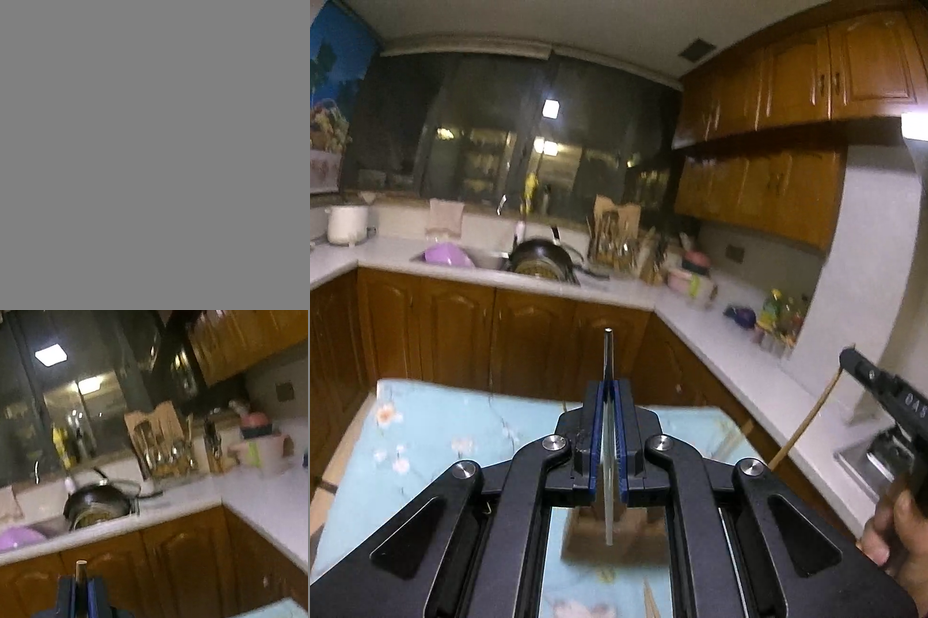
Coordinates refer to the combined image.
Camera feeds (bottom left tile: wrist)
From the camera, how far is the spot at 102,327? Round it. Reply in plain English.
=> The estimated depth of the spot at 102,327 from the camera is 73 inches.
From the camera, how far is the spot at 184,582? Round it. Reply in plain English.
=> The estimated depth of the spot at 184,582 from the camera is 50 inches.
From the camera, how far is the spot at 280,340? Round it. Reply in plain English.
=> The estimated depth of the spot at 280,340 from the camera is 35 inches.
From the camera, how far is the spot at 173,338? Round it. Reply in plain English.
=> The estimated depth of the spot at 173,338 from the camera is 75 inches.
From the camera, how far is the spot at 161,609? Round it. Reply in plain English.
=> The estimated depth of the spot at 161,609 from the camera is 50 inches.
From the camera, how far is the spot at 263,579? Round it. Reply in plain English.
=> The estimated depth of the spot at 263,579 from the camera is 36 inches.
